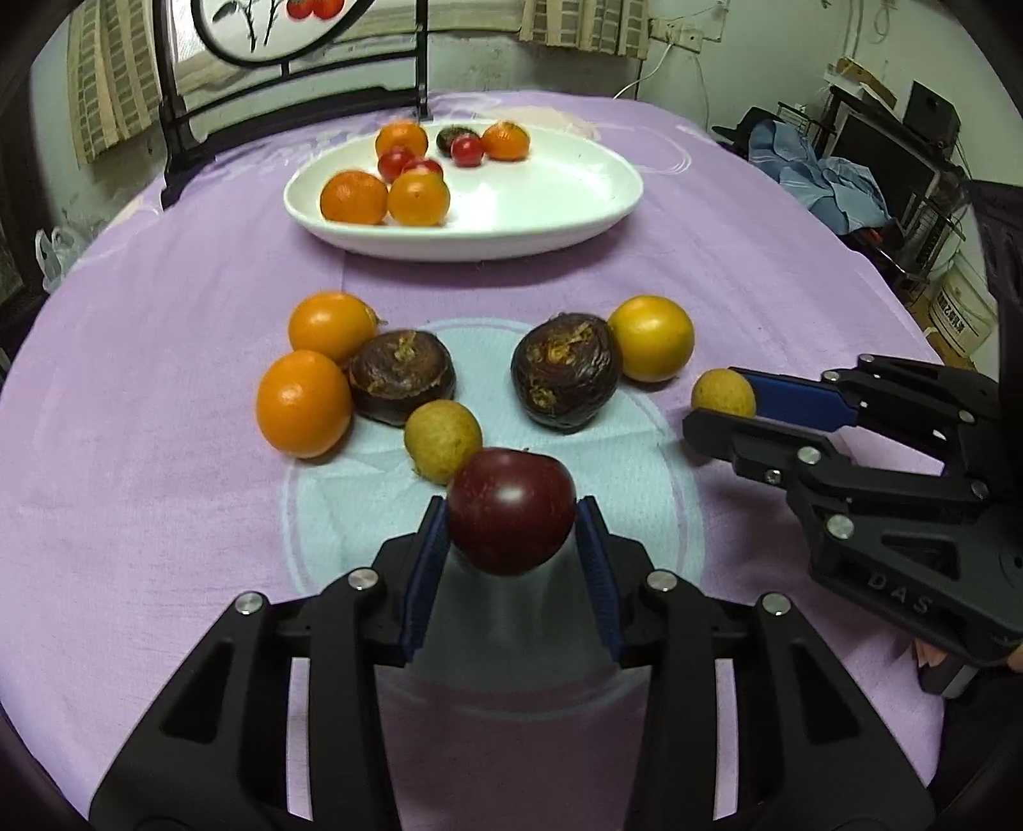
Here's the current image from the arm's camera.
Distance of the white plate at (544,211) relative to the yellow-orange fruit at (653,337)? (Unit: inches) 5.8in
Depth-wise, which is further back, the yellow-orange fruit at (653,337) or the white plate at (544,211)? The white plate
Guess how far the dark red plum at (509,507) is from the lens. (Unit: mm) 97mm
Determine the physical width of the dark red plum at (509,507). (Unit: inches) 1.4in
